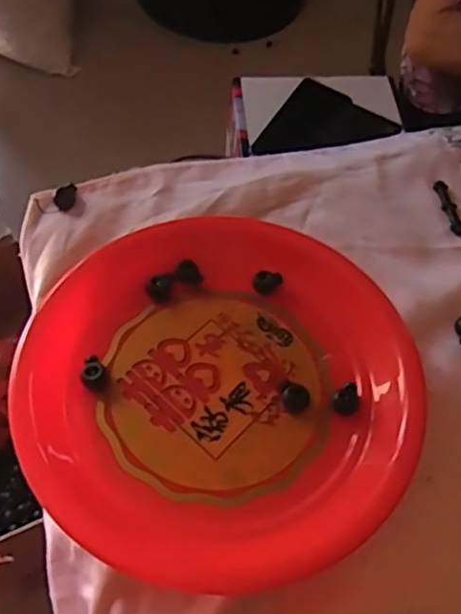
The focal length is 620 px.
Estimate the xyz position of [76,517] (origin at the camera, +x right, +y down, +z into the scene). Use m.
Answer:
(-0.086, 0.117, 0.354)

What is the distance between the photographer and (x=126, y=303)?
0.454m

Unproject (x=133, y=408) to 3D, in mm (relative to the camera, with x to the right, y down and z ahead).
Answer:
(-64, 66, 412)

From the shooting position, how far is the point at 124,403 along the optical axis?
16.32 inches

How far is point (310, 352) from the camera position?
0.441 meters

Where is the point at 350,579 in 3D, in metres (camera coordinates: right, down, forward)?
(0.074, 0.167, 0.391)

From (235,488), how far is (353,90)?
58.6 centimetres

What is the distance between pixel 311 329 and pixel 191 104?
1.029 meters

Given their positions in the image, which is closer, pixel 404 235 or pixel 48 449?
pixel 48 449

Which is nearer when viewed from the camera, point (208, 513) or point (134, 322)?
point (208, 513)

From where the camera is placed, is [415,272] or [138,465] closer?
[138,465]

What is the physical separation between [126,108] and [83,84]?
0.349ft

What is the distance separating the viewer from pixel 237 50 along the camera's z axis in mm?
1303

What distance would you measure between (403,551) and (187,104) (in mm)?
1151

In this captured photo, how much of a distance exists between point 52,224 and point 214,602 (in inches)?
11.67

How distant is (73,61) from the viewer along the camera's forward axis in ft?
4.090

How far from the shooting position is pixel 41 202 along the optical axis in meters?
0.499

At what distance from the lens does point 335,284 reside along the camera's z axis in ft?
1.498

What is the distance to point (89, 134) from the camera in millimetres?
1352

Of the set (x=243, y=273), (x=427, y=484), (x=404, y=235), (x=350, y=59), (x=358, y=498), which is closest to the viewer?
(x=358, y=498)

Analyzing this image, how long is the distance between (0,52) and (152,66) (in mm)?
306

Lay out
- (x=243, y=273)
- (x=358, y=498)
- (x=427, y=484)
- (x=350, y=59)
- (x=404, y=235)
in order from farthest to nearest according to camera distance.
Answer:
1. (x=350, y=59)
2. (x=404, y=235)
3. (x=243, y=273)
4. (x=427, y=484)
5. (x=358, y=498)

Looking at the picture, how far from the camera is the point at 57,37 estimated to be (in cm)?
121.1
